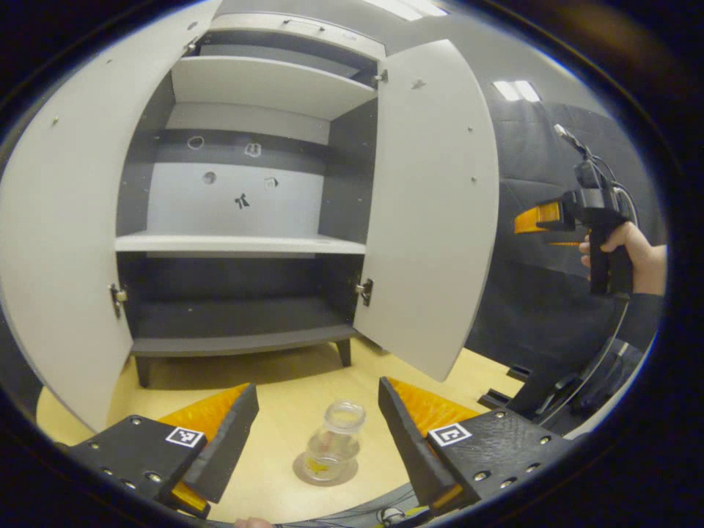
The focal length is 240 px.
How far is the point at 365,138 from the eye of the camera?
1.667 ft

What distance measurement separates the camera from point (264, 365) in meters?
0.487

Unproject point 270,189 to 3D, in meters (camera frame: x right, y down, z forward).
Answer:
(-0.225, -0.243, 0.606)

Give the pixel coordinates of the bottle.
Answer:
(339, 438)

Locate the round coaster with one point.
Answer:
(325, 469)

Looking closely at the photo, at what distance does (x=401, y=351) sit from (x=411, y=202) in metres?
0.311

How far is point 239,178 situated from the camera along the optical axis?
550 mm

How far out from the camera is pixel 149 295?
1.462 ft

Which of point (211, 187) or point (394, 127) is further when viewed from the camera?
point (211, 187)

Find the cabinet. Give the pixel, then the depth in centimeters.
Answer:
(241, 220), 58.3 centimeters

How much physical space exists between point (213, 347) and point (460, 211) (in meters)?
0.497

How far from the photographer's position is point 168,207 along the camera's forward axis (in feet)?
1.513

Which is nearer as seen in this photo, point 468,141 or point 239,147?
point 468,141

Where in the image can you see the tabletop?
(296, 381)

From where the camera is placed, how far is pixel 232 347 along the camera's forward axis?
14.78 inches

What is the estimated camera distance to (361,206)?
21.08 inches

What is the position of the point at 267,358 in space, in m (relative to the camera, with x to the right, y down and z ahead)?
(-0.205, 0.272, 0.519)

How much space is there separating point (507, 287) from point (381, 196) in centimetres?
93.3

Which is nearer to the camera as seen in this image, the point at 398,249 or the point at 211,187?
the point at 398,249

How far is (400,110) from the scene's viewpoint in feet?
1.280

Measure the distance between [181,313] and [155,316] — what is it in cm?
6.8
